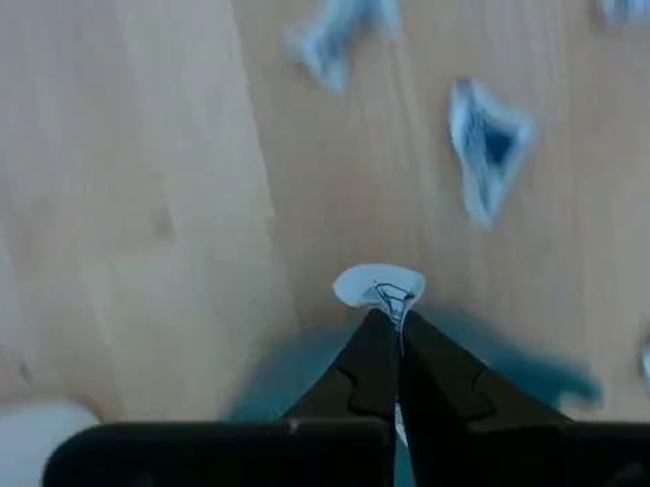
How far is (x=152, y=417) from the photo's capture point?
23.0 cm

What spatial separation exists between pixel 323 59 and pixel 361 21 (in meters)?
0.022

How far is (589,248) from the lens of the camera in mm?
203

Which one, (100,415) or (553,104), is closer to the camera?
(553,104)

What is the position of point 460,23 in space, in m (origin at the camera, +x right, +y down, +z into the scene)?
(0.058, -0.093, 0.185)

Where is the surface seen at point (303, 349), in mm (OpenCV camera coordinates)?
(-10, 52, 218)

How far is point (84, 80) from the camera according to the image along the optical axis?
19.2 cm

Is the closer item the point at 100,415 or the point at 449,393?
the point at 449,393

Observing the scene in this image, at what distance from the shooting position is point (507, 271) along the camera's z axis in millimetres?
206

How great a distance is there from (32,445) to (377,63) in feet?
0.793

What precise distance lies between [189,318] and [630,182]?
0.219m

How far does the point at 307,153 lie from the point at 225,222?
0.049m

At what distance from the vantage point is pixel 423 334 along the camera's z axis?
0.289 feet

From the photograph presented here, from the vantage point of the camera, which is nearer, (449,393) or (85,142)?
(449,393)

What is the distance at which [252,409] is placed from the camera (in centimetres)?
22.0

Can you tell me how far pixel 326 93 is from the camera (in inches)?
7.54

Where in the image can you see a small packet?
(378, 287)

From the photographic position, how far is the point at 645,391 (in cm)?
21.8
